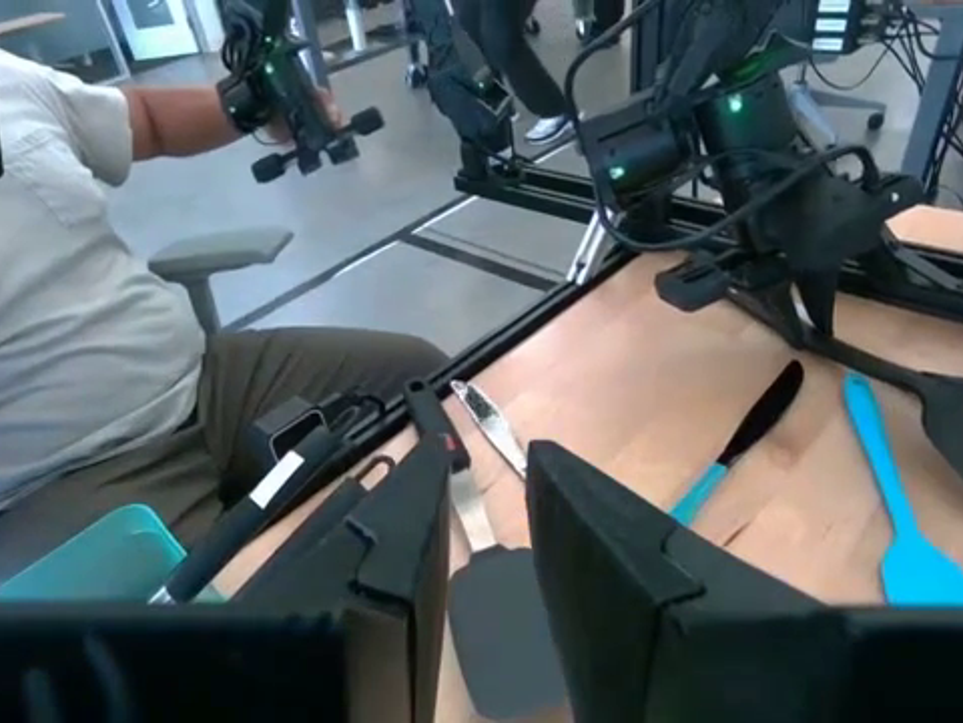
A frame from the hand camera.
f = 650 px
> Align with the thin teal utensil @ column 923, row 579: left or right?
Right
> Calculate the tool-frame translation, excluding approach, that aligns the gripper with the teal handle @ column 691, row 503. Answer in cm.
14.7 cm to the right, 16.6 cm down
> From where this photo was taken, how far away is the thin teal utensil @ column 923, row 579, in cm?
33.4 cm
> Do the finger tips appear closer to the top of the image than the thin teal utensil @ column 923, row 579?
Yes
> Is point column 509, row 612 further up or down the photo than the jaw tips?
Down
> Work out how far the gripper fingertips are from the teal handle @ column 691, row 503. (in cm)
33.1 cm
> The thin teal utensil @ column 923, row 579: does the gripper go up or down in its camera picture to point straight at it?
Down
